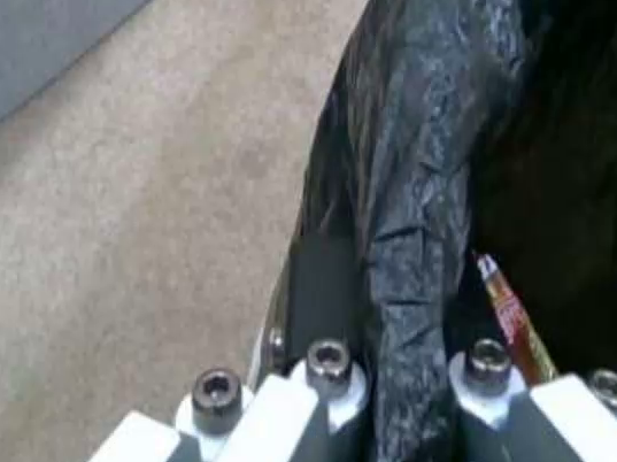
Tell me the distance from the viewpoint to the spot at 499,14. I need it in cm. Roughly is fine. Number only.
11

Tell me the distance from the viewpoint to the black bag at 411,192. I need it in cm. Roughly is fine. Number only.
10

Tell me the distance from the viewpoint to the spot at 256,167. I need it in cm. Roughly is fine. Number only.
57

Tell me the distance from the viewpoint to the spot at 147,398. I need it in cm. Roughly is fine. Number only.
45

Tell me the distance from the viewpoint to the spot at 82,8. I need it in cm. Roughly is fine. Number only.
56

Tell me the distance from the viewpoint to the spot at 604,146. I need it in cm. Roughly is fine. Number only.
22

